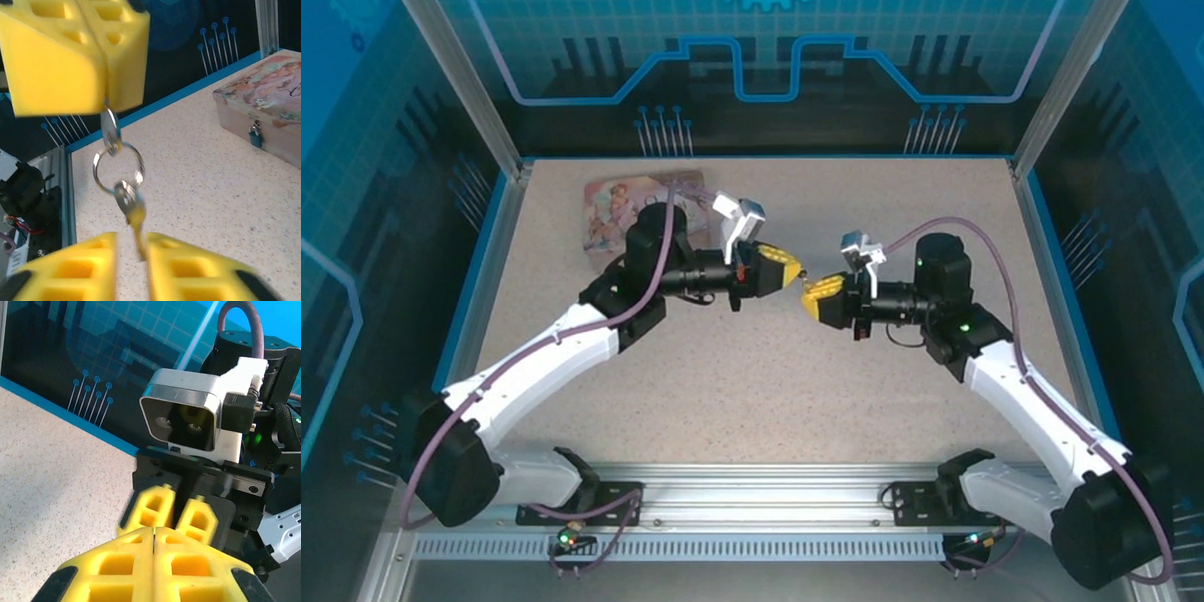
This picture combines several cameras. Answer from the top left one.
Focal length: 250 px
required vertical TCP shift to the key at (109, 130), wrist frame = up 4.6 cm
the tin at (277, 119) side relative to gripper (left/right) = right
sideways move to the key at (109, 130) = left 0.7 cm
